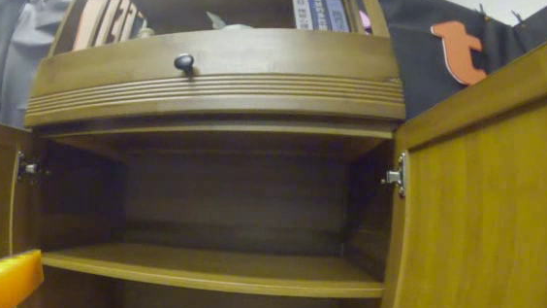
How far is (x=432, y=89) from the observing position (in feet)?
2.85

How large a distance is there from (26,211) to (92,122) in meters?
0.20

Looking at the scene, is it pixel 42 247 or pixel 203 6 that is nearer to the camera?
pixel 42 247

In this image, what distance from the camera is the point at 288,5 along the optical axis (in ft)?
2.84

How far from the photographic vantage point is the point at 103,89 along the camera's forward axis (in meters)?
0.39

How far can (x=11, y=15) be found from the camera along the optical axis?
683 mm

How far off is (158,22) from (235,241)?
2.696ft

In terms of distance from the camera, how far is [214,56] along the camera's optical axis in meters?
0.41

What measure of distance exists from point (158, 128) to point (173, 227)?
17.24 inches

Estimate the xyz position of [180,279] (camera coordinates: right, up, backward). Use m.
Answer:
(-0.124, -0.192, -0.377)

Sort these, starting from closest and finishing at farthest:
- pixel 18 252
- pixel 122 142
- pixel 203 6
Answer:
pixel 18 252 < pixel 122 142 < pixel 203 6

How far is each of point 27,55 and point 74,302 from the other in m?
0.90

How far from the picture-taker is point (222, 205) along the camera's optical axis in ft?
2.46

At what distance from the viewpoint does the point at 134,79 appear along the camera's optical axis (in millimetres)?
397

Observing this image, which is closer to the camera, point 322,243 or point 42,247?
point 42,247

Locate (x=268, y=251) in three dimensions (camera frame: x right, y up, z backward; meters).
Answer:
(-0.009, -0.265, -0.718)

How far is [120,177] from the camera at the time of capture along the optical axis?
0.75 meters
